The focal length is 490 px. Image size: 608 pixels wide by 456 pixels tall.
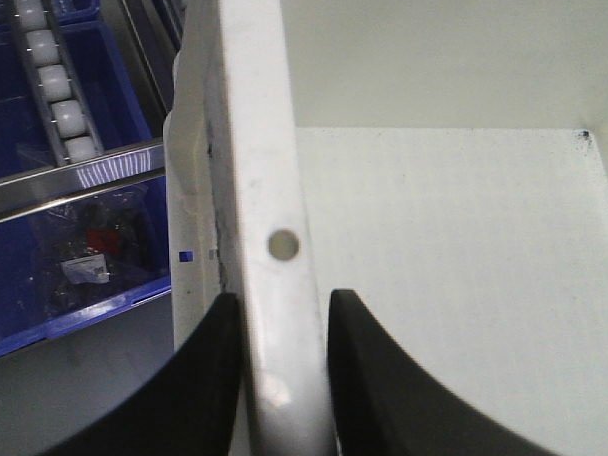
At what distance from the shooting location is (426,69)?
0.884 ft

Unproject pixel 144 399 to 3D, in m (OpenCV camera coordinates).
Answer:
(-0.024, 0.026, 0.076)

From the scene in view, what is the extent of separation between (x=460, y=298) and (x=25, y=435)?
38.04 inches

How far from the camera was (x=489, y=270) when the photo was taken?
0.346 m

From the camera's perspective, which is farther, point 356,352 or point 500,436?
point 356,352

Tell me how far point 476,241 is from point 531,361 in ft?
0.278

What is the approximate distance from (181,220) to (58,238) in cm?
75.1

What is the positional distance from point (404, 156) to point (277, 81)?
0.249 m

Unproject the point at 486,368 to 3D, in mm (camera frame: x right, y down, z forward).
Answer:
(116, 89, 326)

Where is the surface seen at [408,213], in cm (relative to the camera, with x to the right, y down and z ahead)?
(7.1, -1.0, 33.7)

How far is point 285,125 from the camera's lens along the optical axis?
10.6 cm

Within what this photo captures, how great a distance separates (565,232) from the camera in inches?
14.89

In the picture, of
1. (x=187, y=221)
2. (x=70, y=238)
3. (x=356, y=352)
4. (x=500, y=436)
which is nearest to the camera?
(x=500, y=436)

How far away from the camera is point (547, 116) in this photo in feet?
1.213

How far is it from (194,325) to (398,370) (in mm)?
149

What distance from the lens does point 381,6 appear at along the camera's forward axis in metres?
0.197

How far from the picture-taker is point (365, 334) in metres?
0.096

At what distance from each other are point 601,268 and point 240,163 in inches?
14.67

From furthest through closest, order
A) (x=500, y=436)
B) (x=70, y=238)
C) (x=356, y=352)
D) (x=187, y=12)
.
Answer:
(x=70, y=238)
(x=187, y=12)
(x=356, y=352)
(x=500, y=436)

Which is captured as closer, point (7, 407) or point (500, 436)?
point (500, 436)

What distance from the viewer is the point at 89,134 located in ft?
1.449

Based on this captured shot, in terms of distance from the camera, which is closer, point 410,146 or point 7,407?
point 410,146

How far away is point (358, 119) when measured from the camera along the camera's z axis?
32.6 centimetres
